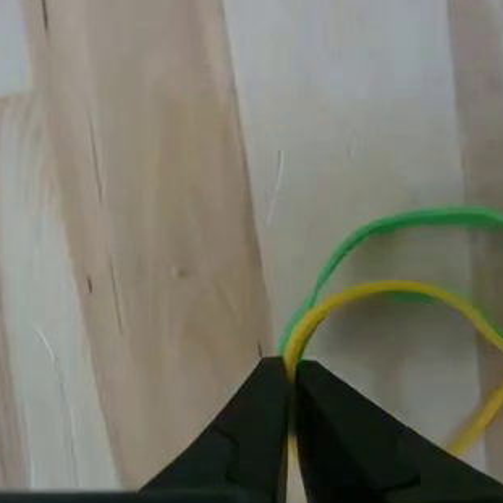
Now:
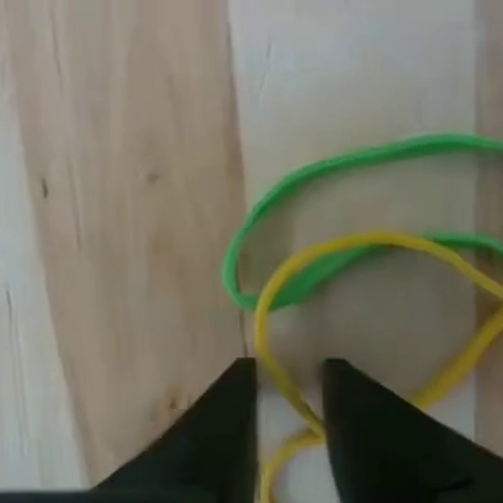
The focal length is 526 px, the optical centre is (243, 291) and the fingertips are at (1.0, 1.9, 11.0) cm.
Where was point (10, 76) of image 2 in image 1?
[57, 188]
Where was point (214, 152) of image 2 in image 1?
[235, 249]
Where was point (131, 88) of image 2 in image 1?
[161, 199]
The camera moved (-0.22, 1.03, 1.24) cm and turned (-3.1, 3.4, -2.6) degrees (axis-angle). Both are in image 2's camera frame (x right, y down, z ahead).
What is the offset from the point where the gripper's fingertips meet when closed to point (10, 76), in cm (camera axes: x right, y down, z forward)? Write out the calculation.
Same point in image 1: (57, 188)
Lens distortion: small
With the camera's turn undone = (57, 188) rotated by (3.1, -3.4, 2.6) degrees = (24, 146)
Shift in y = 146 - 76 = 70 px
Pixels from centre = 146 - 291 = -145 px
Depth = (focal length * move down - pixels from centre * move ahead) / shift = (526 * 1.03 - (-145) * 1.24) / 70 = (541.78 - (-179.8)) / 70 = 721.58 / 70 = 10.3 cm
Right of the camera = (x - centre x) * depth / focal length = (10 - 243) * 10.3 / 526 = -4.6 cm
Down from the camera = (y - centre y) * depth / focal length = (76 - 291) * 10.3 / 526 = -4.2 cm
From the fingertips = (right, down, depth) - fingertips = (-4.6, -4.2, 10.3) - (1.0, 1.9, 11.0) = (-5.6, -6.1, -0.7) cm
Is that point where the fingertips would close? no
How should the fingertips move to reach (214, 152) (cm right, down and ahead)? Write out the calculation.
Same point in image 1: (235, 249)
Lens distortion: small
With the camera's turn undone = (235, 249) rotated by (3.1, -3.4, 2.6) degrees = (206, 219)
Shift in y = 219 - 152 = 67 px
Pixels from centre = 219 - 291 = -72 px
Depth = (focal length * move down - pixels from centre * move ahead) / shift = (526 * 1.03 - (-72) * 1.24) / 67 = (541.78 - (-89.28)) / 67 = 631.06 / 67 = 9.4 cm
Right of the camera = (x - centre x) * depth / focal length = (214 - 243) * 9.4 / 526 = -0.5 cm
Down from the camera = (y - centre y) * depth / focal length = (152 - 291) * 9.4 / 526 = -2.5 cm
From the fingertips = (right, down, depth) - fingertips = (-0.5, -2.5, 9.4) - (1.0, 1.9, 11.0) = (-1.5, -4.4, -1.6) cm
Is that point where the fingertips would close? no
